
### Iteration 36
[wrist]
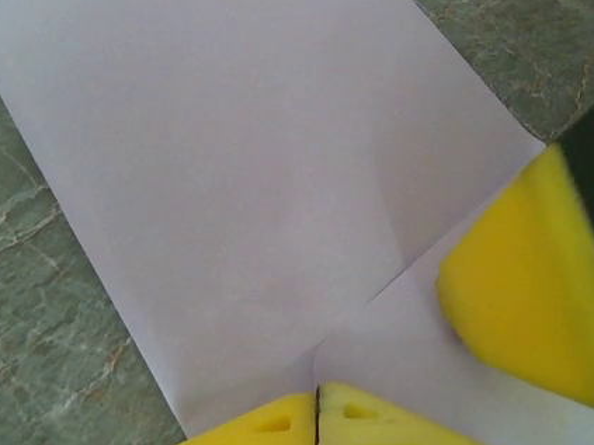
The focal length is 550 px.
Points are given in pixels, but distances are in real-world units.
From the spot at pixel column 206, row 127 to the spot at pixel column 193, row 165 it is ten millimetres.

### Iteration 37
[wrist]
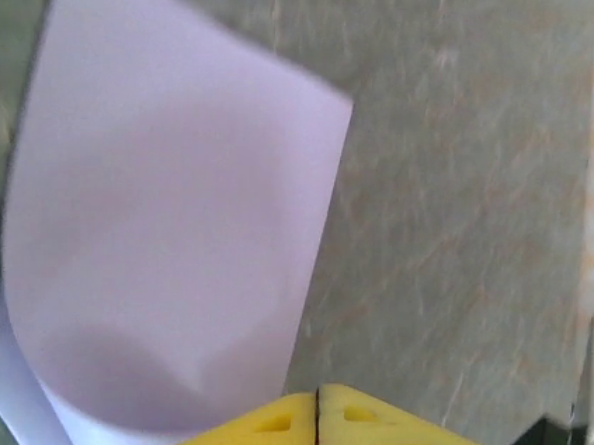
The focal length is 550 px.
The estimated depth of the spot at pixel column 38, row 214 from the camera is one hundred seventeen millimetres.

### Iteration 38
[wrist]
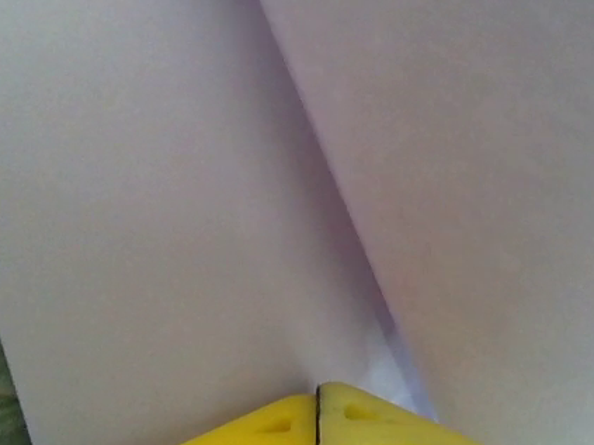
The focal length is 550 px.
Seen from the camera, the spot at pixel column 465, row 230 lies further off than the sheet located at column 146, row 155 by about thirty-six millimetres.
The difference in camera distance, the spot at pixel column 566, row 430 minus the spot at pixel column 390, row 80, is twenty-two millimetres.
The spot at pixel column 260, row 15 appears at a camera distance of ninety-five millimetres.
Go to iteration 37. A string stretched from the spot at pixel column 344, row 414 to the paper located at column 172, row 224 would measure seventy-nine millimetres.

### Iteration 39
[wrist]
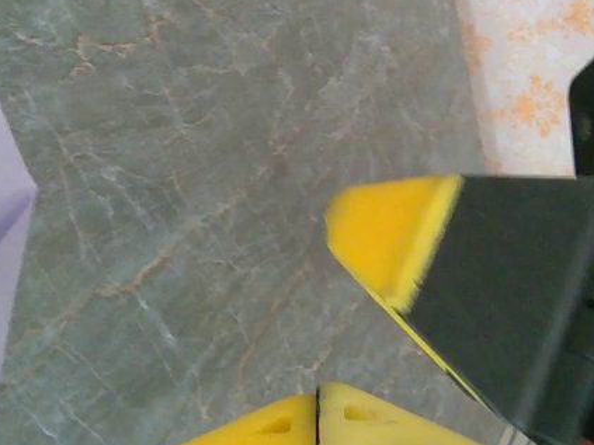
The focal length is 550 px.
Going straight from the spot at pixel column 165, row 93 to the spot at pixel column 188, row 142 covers nineteen millimetres.
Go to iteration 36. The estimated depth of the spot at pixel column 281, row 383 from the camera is ninety-nine millimetres.
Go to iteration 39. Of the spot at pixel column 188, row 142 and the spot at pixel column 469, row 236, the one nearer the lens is the spot at pixel column 469, row 236.
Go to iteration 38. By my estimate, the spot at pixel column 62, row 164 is seventy-six millimetres from the camera.
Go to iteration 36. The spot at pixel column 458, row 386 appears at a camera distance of one hundred one millimetres.
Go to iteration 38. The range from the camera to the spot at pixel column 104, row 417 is seventy-eight millimetres.
